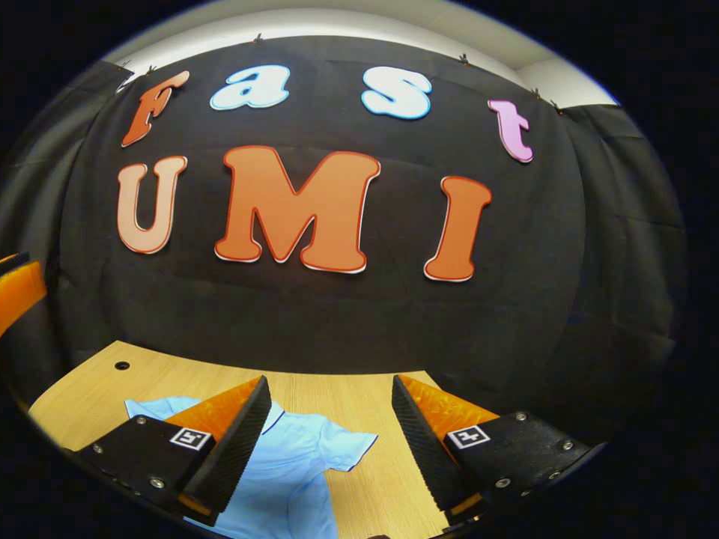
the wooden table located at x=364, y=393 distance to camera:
542 mm
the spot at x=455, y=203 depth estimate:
536 mm
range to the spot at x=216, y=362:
546 mm
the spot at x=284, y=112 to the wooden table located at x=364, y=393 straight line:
806 mm
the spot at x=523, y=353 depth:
566 mm
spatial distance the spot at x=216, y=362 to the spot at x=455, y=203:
803 mm
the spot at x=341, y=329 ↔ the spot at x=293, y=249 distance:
250 mm
